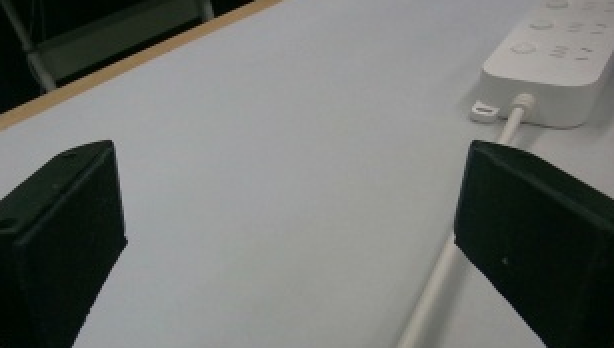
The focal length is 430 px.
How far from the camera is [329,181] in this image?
28.6cm

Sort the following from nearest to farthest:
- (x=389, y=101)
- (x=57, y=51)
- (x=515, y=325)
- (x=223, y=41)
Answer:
(x=515, y=325) < (x=389, y=101) < (x=223, y=41) < (x=57, y=51)

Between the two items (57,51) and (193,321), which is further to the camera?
(57,51)

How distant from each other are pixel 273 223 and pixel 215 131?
128mm

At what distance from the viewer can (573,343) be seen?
0.076 metres

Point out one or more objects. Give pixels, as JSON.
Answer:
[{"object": "white cable", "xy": [417, 329]}]

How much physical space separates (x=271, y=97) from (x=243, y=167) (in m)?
0.102

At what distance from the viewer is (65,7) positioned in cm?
166.1

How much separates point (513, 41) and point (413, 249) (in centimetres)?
19.6

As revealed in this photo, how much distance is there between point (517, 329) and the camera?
0.193 meters

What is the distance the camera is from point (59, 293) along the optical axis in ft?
0.229

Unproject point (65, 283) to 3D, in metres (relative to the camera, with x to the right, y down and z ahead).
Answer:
(-0.043, 0.019, 0.072)

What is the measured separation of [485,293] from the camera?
208mm

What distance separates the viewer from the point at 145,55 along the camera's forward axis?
54.9cm

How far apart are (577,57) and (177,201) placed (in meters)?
0.283

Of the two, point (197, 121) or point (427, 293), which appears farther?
point (197, 121)

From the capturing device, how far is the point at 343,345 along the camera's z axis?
0.638 feet

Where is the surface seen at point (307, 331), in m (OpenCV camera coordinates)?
(0.000, 0.073, 0.202)
